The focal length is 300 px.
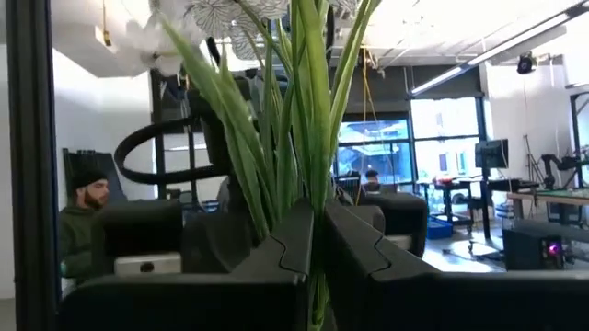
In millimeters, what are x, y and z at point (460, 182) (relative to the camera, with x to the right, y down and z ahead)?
(2498, 299, 4429)

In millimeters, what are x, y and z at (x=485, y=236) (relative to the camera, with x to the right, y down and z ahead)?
(2566, 992, 3948)

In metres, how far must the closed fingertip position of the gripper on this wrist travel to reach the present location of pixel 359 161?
4.926

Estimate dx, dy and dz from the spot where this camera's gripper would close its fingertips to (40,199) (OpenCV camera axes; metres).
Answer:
(-0.313, 0.027, 0.244)

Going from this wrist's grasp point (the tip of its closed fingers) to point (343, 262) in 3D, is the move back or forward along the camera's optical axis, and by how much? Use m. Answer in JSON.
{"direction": "back", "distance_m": 0.034}

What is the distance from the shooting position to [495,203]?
385.7cm

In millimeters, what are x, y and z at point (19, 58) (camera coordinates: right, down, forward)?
(-326, -124, 353)

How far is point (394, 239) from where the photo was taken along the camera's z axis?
0.179 metres

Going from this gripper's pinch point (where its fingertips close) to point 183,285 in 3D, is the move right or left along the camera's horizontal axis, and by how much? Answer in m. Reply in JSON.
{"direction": "left", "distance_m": 0.023}

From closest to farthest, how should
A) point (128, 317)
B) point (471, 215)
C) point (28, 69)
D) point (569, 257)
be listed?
point (128, 317)
point (28, 69)
point (569, 257)
point (471, 215)

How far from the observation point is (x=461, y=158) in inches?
186.60

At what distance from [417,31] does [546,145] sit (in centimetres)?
241.8

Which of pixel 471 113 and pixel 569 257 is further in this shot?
pixel 471 113

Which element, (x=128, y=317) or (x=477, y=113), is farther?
(x=477, y=113)

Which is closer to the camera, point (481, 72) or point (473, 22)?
point (473, 22)

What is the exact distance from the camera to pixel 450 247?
3.931 m

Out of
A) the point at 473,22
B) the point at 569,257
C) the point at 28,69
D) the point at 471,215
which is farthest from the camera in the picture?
the point at 471,215

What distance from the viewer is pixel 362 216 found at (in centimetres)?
15.4

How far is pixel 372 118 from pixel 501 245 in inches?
98.96

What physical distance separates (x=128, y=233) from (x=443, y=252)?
4.303 m

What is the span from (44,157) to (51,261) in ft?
0.413

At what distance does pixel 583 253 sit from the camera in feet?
8.800

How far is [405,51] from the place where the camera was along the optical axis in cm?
453.8

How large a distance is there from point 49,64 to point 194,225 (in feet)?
1.239

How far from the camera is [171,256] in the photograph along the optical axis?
0.143 meters

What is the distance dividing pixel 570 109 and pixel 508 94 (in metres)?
0.761

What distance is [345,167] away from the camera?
494.0 centimetres
